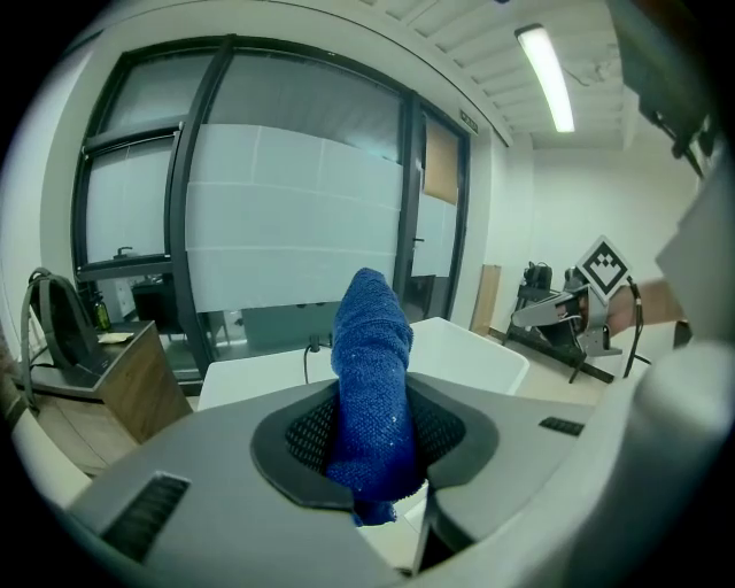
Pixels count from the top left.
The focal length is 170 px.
- Could you tell me how far apart the tub at <471, 345> and the blue cloth at <370, 379> really are?
- approx. 1.11 m
- closest to cam between the blue cloth at <370, 379> and point <479, 307>?
- the blue cloth at <370, 379>
- How much distance separates the camera from point <447, 312>?
- approx. 1.88 m
- From this vantage point, how far off is the tub at <471, 345>?
- approx. 0.96 m
- What's the distance to point <481, 257> from the camera position?
- approx. 1.60 m
- How far away from the viewer does point <462, 187> sit?
- approx. 1.56 m
- What's the z-distance of point <432, 288> from the camera?
- approx. 1.71 m
